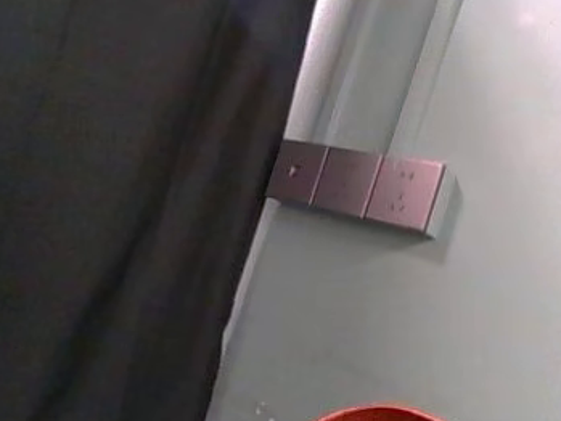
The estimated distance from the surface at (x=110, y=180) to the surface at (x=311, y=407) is 0.387 m.
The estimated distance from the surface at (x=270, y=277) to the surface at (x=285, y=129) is 0.212 m.
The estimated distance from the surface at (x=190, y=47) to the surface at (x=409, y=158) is 0.322 m.
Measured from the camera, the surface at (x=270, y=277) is 0.900 m away.
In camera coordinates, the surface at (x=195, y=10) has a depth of 0.840 m.
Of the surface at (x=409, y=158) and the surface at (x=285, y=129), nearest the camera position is the surface at (x=409, y=158).
